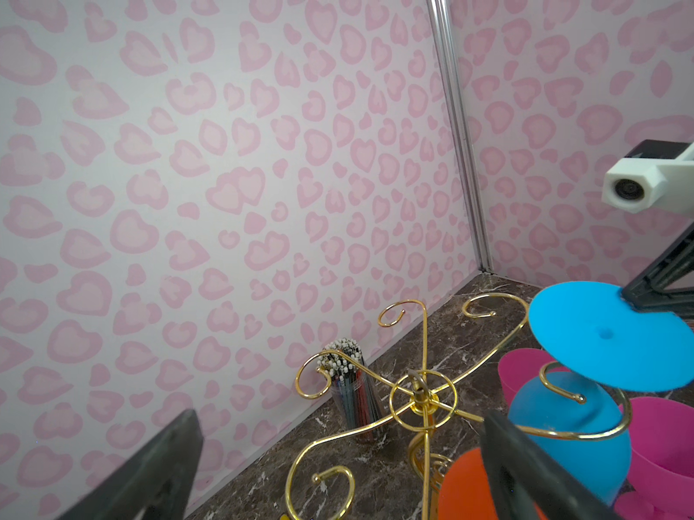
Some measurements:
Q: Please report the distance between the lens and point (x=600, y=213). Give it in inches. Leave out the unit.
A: 26.1
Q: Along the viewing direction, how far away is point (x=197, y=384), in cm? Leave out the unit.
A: 58.6
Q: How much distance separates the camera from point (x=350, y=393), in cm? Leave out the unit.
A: 52.9
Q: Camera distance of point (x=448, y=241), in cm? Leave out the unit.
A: 88.5
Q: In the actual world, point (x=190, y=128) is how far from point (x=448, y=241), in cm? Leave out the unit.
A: 71.4
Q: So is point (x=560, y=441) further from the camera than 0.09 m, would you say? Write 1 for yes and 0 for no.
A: 1
